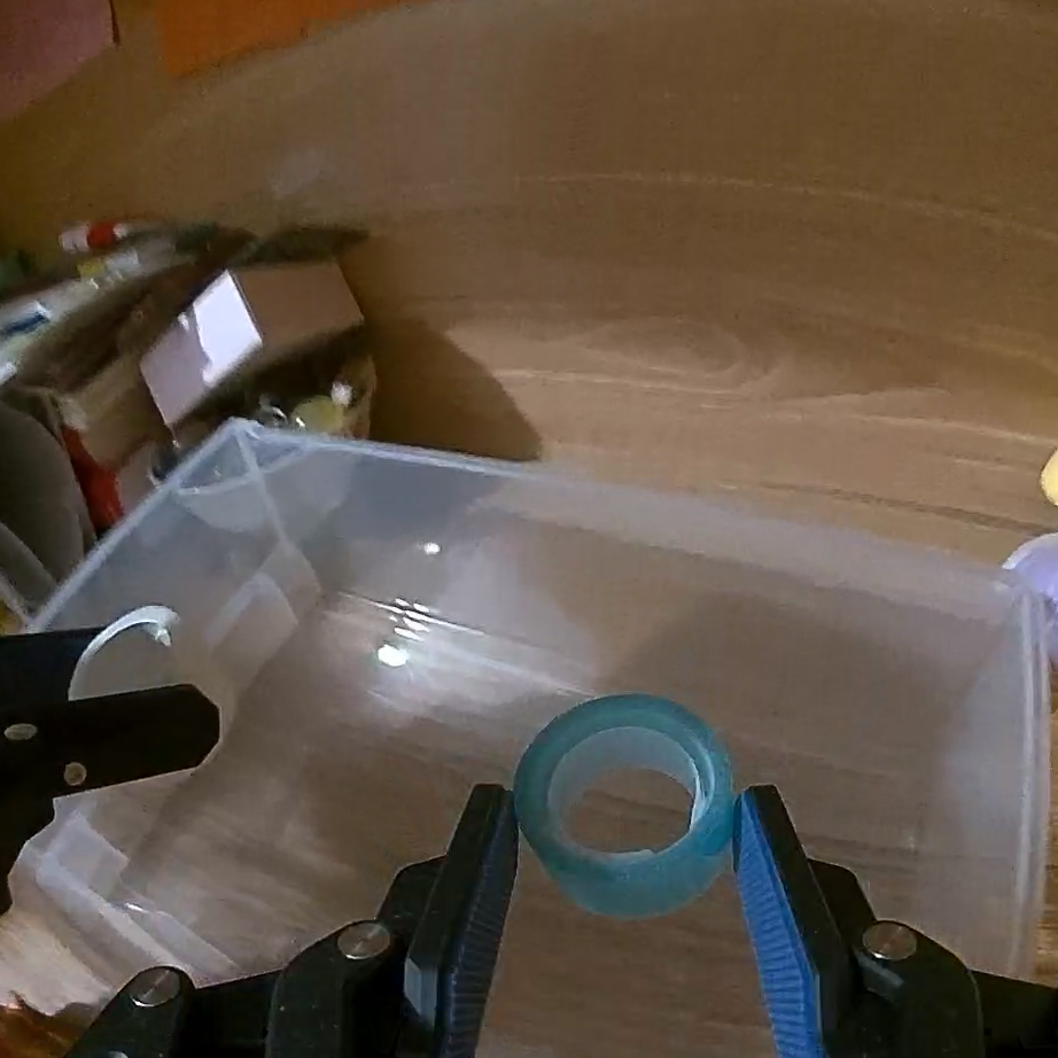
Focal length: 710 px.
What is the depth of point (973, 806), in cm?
15.1
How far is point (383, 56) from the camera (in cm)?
19.1
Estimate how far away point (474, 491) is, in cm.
19.6
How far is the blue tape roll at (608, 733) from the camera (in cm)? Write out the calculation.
Physical size ≈ 4.1 cm
Edges: (568, 711), (695, 895)
Size in the image = √((695 - 568)² + (895 - 711)²) = 224 px
Distance from the camera = focal length × physical size / size in the image = 710 × 4.1 / 224 = 13.0 cm
